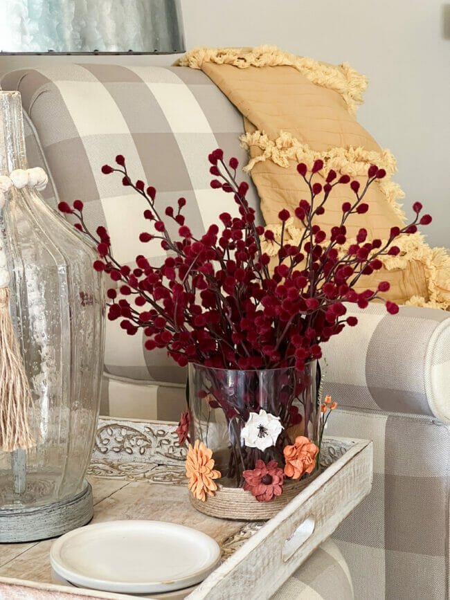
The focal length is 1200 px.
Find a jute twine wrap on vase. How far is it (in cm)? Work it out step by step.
Pixel: (247, 502)
Endpoints: (197, 510), (319, 474)
Span in the image = √((319 - 197)² + (510 - 474)²) = 127 px
True span ≈ 14.7 cm
Distance from the camera = focal length · true span / span in the image = 1200 · 14.7 / 127 = 138.9 cm
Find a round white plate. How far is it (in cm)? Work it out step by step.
Pixel: (134, 556)
Endpoints: (50, 556), (219, 556)
Span in the image = 219 - 50 = 169 px
True span ≈ 17.8 cm
Distance from the camera = focal length · true span / span in the image = 1200 · 17.8 / 169 = 126.4 cm
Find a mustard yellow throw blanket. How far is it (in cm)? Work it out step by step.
Pixel: (330, 135)
Endpoints: (235, 48), (446, 307)
Span in the image = √((446 - 235)² + (307 - 48)²) = 334 px
True span ≈ 65.5 cm
Distance from the camera = focal length · true span / span in the image = 1200 · 65.5 / 334 = 235.3 cm
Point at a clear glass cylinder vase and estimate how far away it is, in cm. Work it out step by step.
Pixel: (240, 410)
Endpoints: (190, 426), (318, 403)
Span in the image = √((318 - 190)² + (426 - 403)²) = 130 px
True span ≈ 14.8 cm
Distance from the camera = focal length · true span / span in the image = 1200 · 14.8 / 130 = 136.6 cm
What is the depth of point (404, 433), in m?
1.654
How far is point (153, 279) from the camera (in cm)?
134.4
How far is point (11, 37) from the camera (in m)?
1.258
